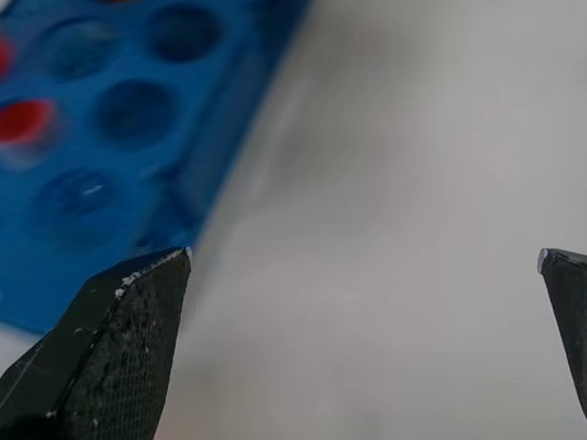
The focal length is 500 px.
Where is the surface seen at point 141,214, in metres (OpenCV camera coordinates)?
(-0.042, -0.002, 0.142)

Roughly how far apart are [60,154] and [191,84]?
44 mm

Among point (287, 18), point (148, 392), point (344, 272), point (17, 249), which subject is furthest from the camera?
point (287, 18)

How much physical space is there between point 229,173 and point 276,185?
0.019 meters

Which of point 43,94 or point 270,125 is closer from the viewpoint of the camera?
point 43,94

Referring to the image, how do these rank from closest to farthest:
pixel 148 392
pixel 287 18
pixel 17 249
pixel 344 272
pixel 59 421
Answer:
pixel 59 421 < pixel 148 392 < pixel 17 249 < pixel 344 272 < pixel 287 18

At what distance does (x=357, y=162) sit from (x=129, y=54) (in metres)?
0.090

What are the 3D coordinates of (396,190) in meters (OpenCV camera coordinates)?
(0.039, -0.011, 0.190)

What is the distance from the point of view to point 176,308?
0.093 meters

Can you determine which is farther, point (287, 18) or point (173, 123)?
point (287, 18)

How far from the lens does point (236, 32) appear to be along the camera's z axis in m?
0.170

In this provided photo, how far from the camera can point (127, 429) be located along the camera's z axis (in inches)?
2.79

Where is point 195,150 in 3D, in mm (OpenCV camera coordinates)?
(-30, -21, 157)

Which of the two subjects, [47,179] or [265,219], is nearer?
[47,179]

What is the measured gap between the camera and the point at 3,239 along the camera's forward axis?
0.461 feet

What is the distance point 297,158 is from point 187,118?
5.7 centimetres

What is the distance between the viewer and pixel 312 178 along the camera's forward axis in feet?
0.641

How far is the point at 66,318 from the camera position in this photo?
68 millimetres

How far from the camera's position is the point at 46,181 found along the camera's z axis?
148 mm

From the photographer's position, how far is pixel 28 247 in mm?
139

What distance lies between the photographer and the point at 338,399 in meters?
0.157

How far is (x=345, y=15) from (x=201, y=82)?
0.334 feet

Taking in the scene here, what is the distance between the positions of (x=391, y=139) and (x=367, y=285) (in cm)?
6.3
